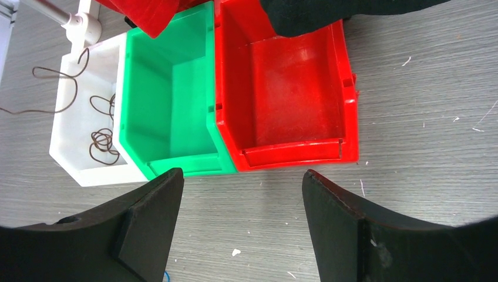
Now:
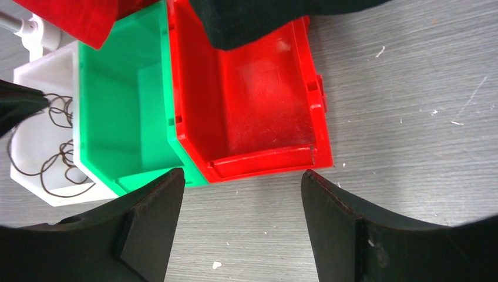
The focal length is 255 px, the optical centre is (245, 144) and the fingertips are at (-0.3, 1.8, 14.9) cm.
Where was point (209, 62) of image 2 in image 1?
[245, 60]
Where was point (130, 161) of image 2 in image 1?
[159, 147]
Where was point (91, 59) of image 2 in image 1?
[137, 50]
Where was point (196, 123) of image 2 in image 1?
[233, 112]
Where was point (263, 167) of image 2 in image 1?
[292, 158]
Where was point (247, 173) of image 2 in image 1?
[276, 163]
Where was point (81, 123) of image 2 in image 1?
[122, 106]
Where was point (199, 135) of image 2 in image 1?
[234, 124]
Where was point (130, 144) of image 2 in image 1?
[161, 132]
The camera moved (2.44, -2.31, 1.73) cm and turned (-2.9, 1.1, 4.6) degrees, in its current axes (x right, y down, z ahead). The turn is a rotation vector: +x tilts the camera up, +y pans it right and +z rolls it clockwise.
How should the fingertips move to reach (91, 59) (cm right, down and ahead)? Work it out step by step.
Same point in image 1: (137, 50)
Lens distortion: small
Without the rotation = (137, 50) rotated by (2.9, -1.1, -4.6) degrees = (121, 44)
Disparity in x = 121 - 91 = 30 px
Pixels from centre = 121 - 245 = -124 px
Depth = (focal length * move right - pixels from centre * move ahead) / disparity = (255 * 2.44 - (-124) * 1.73) / 30 = (622.2 - (-214.52)) / 30 = 836.72 / 30 = 27.9 cm
Right of the camera ~ -17.1 cm
Down from the camera ~ -9.4 cm
Offset = (right, down, depth) - fingertips = (-17.1, -9.4, 27.9) - (-0.3, 1.8, 14.9) = (-16.8, -11.2, 13.0) cm
Would closing now pinch that exact spot? no
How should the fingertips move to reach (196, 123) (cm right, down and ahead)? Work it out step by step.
Same point in image 1: (233, 112)
Lens distortion: small
Without the rotation = (233, 112) rotated by (2.9, -1.1, -4.6) degrees = (225, 100)
Disparity in x = 225 - 196 = 29 px
Pixels from centre = 225 - 245 = -20 px
Depth = (focal length * move right - pixels from centre * move ahead) / disparity = (255 * 2.44 - (-20) * 1.73) / 29 = (622.2 - (-34.6)) / 29 = 656.8 / 29 = 22.6 cm
Right of the camera = (x - centre x) * depth / focal length = (196 - 245) * 22.6 / 255 = -4.3 cm
Down from the camera = (y - centre y) * depth / focal length = (123 - 144) * 22.6 / 255 = -1.9 cm
Offset = (right, down, depth) - fingertips = (-4.3, -1.9, 22.6) - (-0.3, 1.8, 14.9) = (-4.0, -3.7, 7.7) cm
Would closing now pinch that exact spot? no
